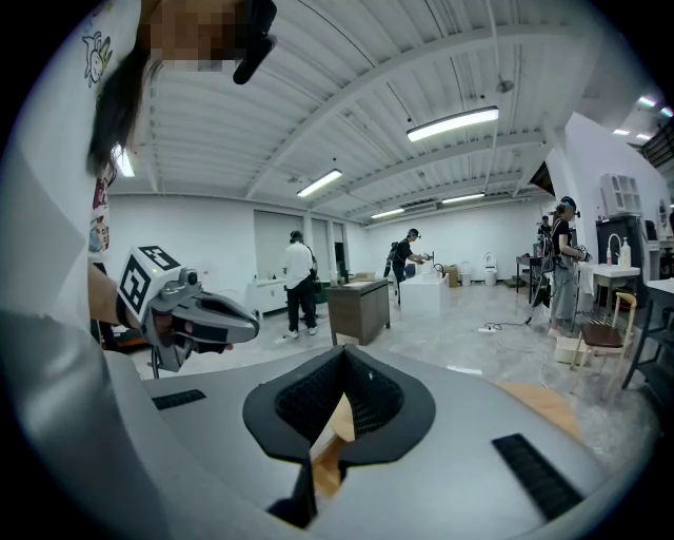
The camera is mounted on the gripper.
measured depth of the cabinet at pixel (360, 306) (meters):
1.618
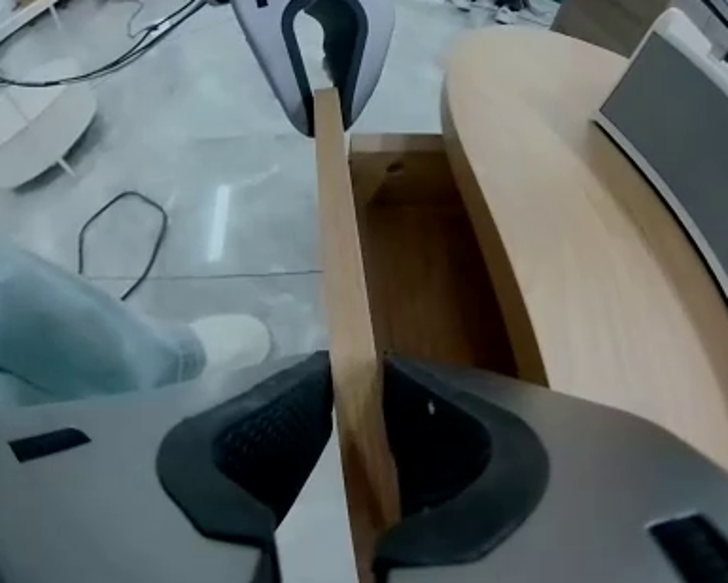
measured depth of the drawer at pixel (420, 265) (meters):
0.184
